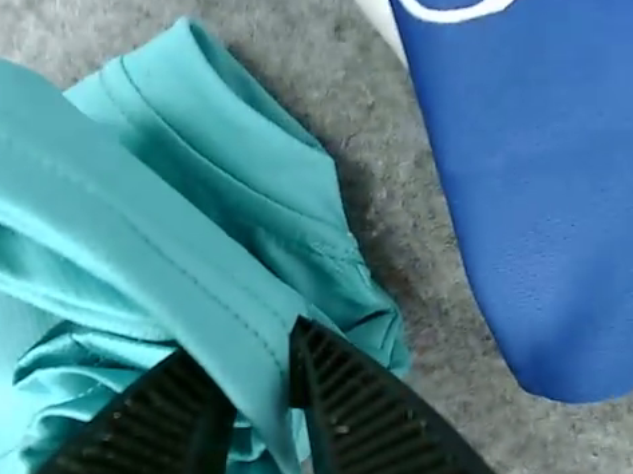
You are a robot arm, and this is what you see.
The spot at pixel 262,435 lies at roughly 11.5cm from the camera.
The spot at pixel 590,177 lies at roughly 14.7cm from the camera.
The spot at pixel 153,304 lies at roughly 10.5cm from the camera.
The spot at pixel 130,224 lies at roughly 10.8cm from the camera.
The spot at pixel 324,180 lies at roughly 15.3cm from the camera.
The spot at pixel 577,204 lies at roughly 14.8cm from the camera.
